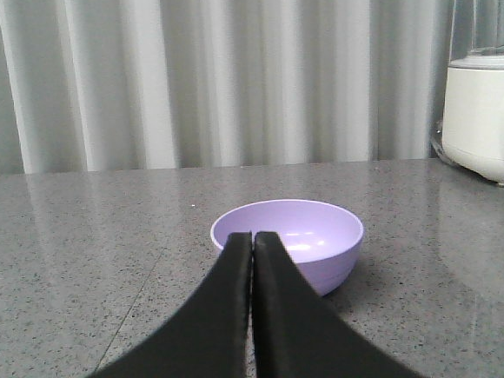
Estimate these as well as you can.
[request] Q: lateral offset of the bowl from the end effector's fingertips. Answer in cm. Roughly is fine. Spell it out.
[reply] seven centimetres to the right
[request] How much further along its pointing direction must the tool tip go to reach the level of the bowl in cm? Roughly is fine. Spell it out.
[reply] twenty-six centimetres
